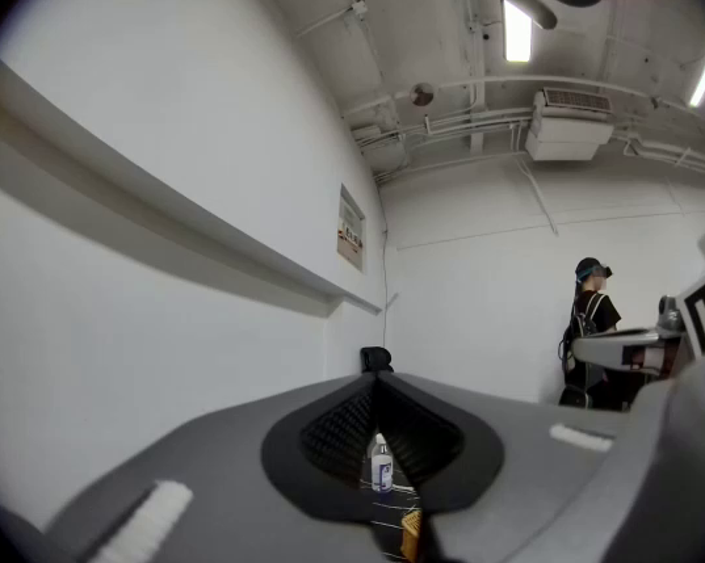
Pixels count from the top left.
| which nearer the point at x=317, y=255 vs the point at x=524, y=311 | The point at x=317, y=255. |
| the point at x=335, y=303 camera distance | 1.22 m. |
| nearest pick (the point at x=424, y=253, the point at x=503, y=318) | The point at x=503, y=318. |
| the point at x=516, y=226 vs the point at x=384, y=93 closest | The point at x=384, y=93. |
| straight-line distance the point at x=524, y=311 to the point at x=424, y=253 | 1.05 m. |
